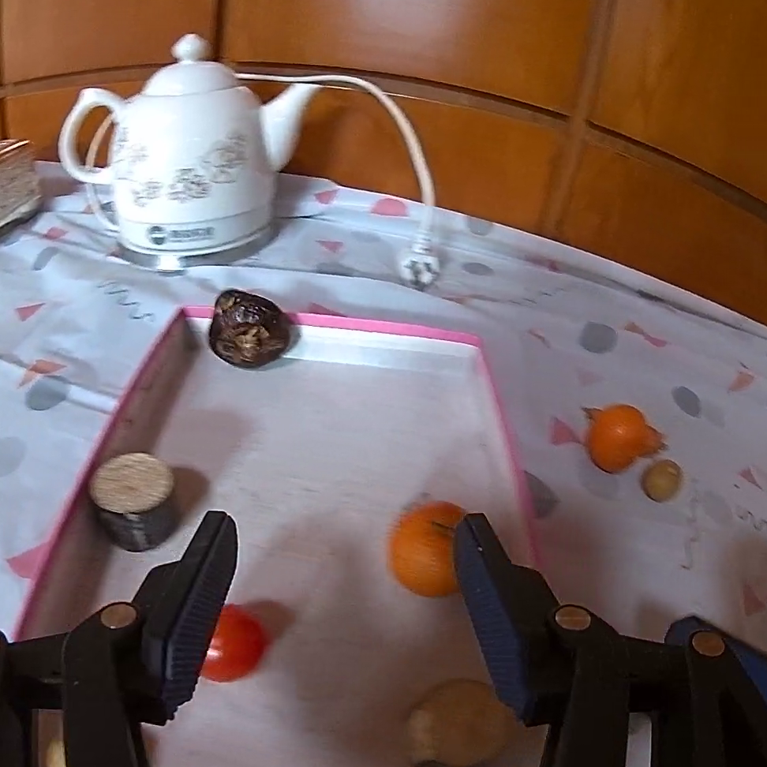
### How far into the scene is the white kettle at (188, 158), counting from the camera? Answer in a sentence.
The white kettle at (188, 158) is at a depth of 325 millimeters.

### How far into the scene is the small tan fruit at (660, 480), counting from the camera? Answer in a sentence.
The small tan fruit at (660, 480) is at a depth of 236 millimeters.

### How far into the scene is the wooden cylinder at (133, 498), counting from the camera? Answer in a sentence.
The wooden cylinder at (133, 498) is at a depth of 176 millimeters.

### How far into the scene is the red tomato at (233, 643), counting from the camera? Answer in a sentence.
The red tomato at (233, 643) is at a depth of 141 millimeters.

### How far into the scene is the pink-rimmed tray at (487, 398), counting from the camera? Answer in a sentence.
The pink-rimmed tray at (487, 398) is at a depth of 253 millimeters.

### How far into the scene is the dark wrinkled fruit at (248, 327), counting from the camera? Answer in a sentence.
The dark wrinkled fruit at (248, 327) is at a depth of 271 millimeters.

